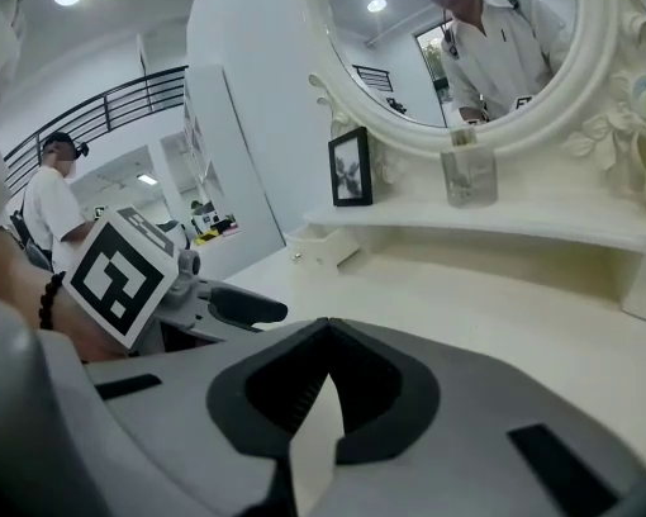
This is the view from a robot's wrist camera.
> Determine the distance from the surface at <224, 222> to the surface at <175, 198>.
1. 137 centimeters
2. 194 centimeters
2.
> What's the 3D distance the surface at <294, 306> to the surface at <284, 337>?
1. 68 centimeters
2. 39 centimeters
3. 13 centimeters
4. 22 centimeters
4.
> Based on this photo, what's the distance between the surface at <470, 319> and the surface at <355, 345>?
1. 17 centimeters
2. 63 centimeters
3. 33 centimeters
4. 9 centimeters
1.
> Which is nearest the camera out of the surface at <284, 337> and the surface at <224, 222>?
1. the surface at <224, 222>
2. the surface at <284, 337>
2.
> Depth of the surface at <175, 198> from the viewer?
1. 504 centimeters
2. 249 centimeters
2.
> I'd like the distance from the camera to the surface at <355, 345>.
1. 19 centimeters
2. 2 centimeters
3. 4 centimeters
4. 9 centimeters
4.
> How far away does the surface at <470, 319> sit from the point where this was shot?
1. 57 centimeters
2. 17 centimeters
3. 31 centimeters
2.
